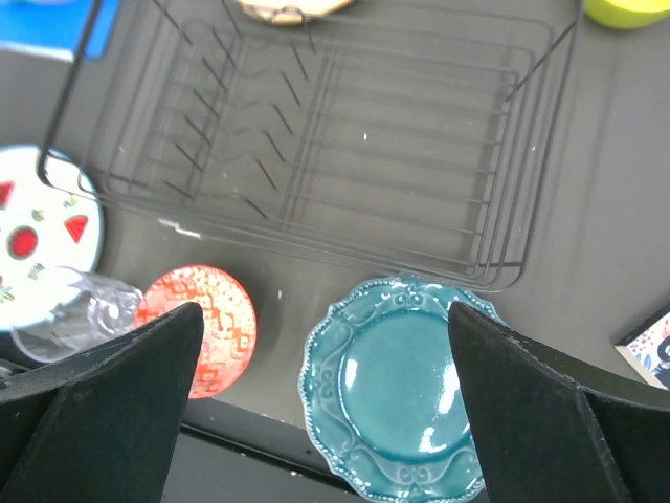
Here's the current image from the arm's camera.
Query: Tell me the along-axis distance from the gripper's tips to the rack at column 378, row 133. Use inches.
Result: approximately 11.5 in
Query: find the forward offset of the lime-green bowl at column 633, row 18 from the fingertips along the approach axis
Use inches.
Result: approximately 12.9 in
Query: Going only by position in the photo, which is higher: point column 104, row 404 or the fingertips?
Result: the fingertips
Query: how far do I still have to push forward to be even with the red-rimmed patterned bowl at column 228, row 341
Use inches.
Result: approximately 4.6 in
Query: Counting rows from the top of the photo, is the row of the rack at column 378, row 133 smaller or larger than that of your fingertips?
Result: smaller
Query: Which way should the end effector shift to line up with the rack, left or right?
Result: right
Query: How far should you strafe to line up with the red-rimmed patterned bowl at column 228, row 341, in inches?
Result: left: 4.0 in
